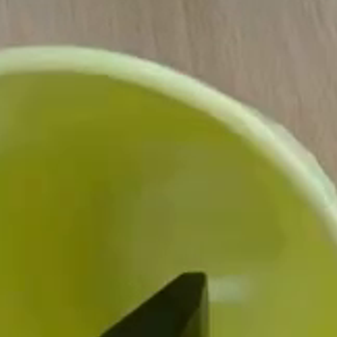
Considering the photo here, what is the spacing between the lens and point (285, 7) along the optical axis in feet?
0.551

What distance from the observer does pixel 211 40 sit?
173mm

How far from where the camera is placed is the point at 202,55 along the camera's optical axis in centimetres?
17.4

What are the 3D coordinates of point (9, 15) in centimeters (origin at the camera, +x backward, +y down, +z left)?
(-18.3, -4.0, 4.1)

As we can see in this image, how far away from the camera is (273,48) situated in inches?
6.67

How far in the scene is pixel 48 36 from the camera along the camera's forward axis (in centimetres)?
18.2

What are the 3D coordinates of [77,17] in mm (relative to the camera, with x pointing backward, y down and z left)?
(-180, -39, 23)

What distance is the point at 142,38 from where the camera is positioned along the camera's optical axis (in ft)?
0.581

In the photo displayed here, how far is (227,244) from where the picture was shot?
0.158m

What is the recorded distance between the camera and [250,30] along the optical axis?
17.0cm

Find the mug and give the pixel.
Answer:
(57, 267)
